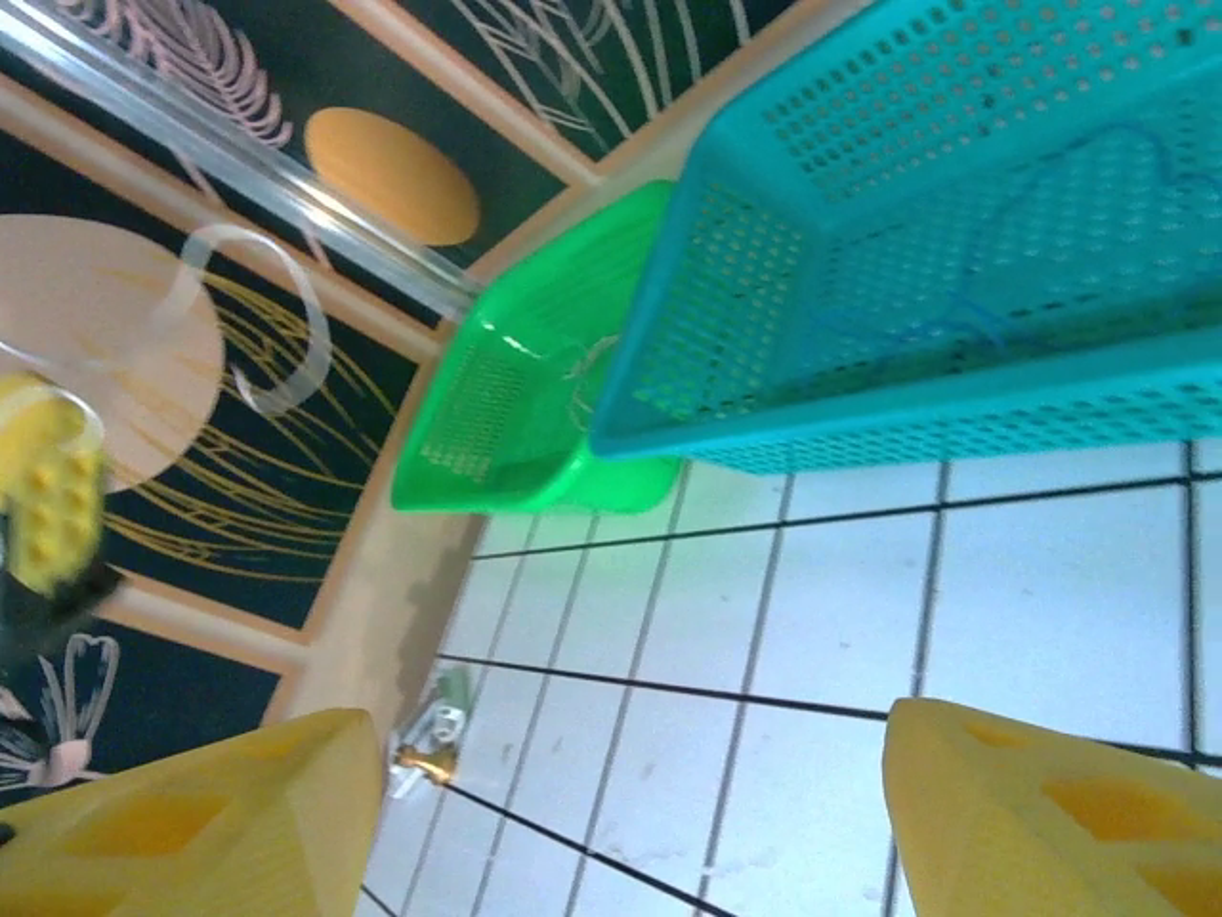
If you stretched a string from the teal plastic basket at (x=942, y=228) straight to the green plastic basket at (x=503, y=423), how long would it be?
Looks like 494 millimetres.

